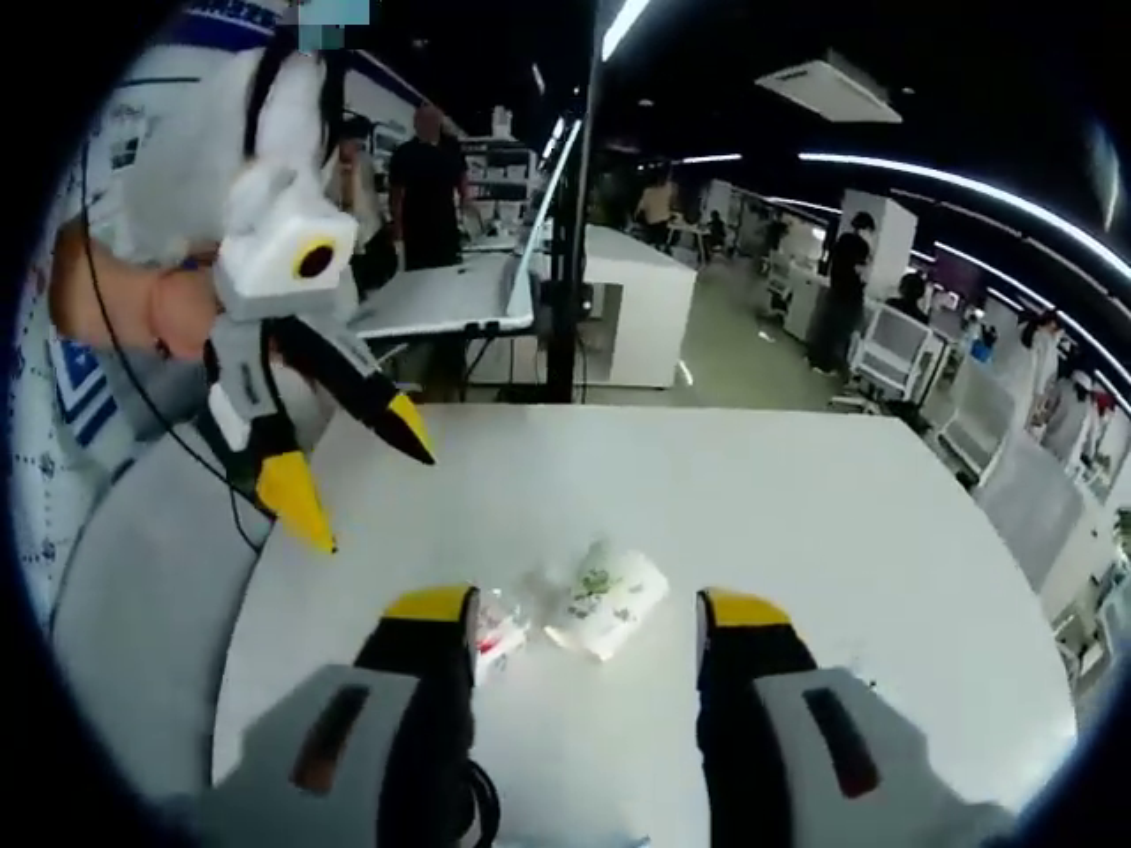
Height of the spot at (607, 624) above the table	5 cm.
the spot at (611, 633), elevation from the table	5 cm.
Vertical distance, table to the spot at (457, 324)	14 cm.
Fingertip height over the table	18 cm.
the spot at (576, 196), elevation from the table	30 cm.
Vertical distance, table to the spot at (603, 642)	5 cm.
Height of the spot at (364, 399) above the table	18 cm.
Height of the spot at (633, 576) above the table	6 cm.
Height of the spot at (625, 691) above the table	0 cm.
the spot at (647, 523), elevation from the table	0 cm.
